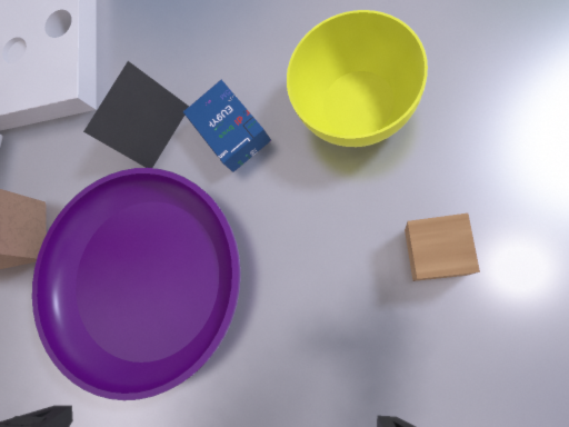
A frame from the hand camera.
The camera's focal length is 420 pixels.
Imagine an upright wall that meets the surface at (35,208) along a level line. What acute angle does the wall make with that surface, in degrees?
0
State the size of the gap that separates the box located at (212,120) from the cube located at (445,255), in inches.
4.7
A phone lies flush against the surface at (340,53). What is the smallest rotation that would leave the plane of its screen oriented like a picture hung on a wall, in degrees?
31
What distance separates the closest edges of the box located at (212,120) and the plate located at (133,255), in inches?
0.9
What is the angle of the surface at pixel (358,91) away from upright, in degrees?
90
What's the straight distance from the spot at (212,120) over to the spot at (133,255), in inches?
4.7
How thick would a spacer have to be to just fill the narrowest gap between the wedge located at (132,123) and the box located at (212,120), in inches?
0.5
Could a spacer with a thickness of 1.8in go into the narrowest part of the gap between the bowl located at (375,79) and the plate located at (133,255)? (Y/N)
Y
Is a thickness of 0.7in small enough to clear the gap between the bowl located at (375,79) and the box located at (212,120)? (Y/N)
Y
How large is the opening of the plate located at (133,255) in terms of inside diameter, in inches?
6.1
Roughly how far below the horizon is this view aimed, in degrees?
73
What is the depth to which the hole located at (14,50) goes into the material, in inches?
0.2
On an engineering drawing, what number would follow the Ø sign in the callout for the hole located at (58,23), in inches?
1.1
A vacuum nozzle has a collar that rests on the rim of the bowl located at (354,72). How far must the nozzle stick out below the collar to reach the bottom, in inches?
1.7
